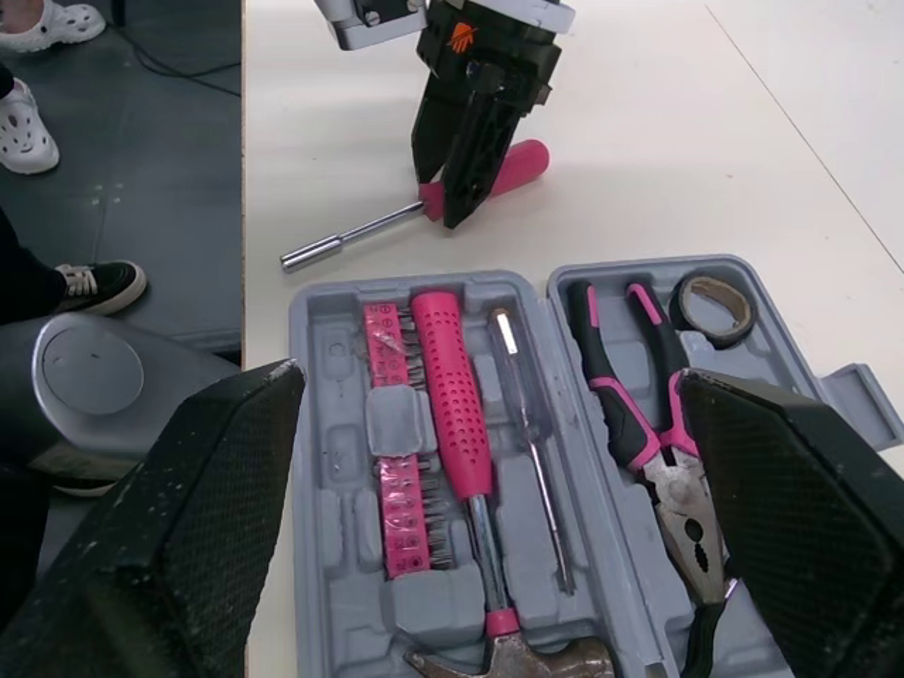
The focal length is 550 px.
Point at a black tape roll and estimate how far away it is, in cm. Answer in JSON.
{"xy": [711, 288], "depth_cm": 30.1}
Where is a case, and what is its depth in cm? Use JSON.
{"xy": [359, 617], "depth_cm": 20.7}
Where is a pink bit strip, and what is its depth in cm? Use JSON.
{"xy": [400, 476], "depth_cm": 22.9}
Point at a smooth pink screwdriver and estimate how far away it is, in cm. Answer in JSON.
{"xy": [526, 161], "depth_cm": 34.0}
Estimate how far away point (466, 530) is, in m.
0.227
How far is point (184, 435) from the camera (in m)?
0.068
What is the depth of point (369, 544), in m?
0.217
